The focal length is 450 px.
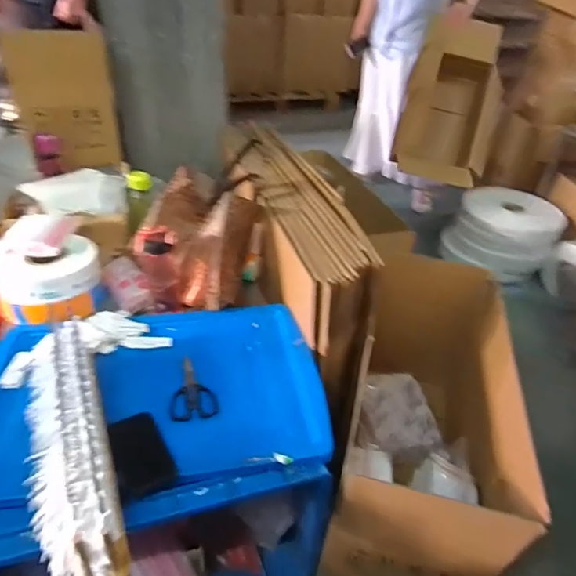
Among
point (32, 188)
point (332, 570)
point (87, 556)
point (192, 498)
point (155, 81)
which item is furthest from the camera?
point (155, 81)

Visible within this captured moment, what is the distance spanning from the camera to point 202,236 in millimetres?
1046

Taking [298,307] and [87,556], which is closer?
[87,556]

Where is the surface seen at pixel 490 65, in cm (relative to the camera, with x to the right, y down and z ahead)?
(82.7, -90.0, 193.6)

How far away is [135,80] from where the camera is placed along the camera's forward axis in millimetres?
1676

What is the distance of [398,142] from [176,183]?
3.942ft

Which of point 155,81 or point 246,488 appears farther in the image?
point 155,81

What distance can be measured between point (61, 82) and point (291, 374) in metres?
1.21

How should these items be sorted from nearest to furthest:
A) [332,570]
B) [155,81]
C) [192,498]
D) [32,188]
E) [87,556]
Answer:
[87,556], [192,498], [332,570], [32,188], [155,81]

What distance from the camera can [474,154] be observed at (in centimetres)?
200.8

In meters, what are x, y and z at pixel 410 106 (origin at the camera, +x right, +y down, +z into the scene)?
(0.504, -0.741, 1.937)

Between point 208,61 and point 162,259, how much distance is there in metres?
1.03

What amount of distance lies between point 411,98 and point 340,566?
177.9 cm

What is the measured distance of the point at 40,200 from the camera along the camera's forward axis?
1.18 meters

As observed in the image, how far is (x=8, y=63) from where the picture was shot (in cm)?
141.3

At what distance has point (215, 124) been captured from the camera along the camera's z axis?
1.83 meters

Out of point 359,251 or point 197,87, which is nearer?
point 359,251

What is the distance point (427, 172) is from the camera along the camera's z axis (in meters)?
1.92

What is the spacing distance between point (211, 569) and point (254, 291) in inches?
26.31

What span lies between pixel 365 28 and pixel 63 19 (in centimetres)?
148.9

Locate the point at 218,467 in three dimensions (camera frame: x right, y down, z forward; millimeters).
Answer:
(-116, 300, 725)

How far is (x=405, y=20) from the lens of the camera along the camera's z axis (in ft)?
7.66

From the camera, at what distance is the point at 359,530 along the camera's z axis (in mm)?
780
